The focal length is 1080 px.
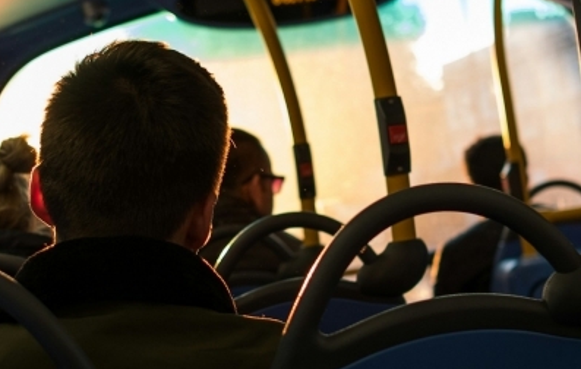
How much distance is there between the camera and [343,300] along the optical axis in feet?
6.52

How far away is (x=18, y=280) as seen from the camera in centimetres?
106

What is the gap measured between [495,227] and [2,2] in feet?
6.90

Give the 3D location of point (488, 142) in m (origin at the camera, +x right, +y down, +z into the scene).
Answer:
(0.82, -0.17, 4.56)

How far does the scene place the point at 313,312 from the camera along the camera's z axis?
99cm

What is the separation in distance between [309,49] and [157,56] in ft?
15.9

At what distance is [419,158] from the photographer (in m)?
6.18

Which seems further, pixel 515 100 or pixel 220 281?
pixel 515 100

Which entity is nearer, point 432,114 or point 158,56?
point 158,56

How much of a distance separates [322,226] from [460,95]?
4278 millimetres

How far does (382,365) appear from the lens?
993 mm

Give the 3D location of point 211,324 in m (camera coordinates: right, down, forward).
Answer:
(-0.08, 0.14, 1.08)

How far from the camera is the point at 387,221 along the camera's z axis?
1.04 m

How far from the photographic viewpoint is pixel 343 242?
1.03 metres

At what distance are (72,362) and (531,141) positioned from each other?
5.65 m

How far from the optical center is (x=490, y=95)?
625 centimetres

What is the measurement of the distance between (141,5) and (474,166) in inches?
70.3

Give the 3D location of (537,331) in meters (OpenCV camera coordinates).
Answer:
(0.24, 0.14, 1.04)

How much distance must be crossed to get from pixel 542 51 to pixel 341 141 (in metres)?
1.43

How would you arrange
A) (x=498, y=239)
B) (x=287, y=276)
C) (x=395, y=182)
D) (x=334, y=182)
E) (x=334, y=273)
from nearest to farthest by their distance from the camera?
(x=334, y=273) → (x=395, y=182) → (x=287, y=276) → (x=498, y=239) → (x=334, y=182)

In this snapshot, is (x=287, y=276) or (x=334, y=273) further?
(x=287, y=276)

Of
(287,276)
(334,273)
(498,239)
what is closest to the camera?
(334,273)

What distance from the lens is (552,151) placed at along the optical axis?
6.36 meters
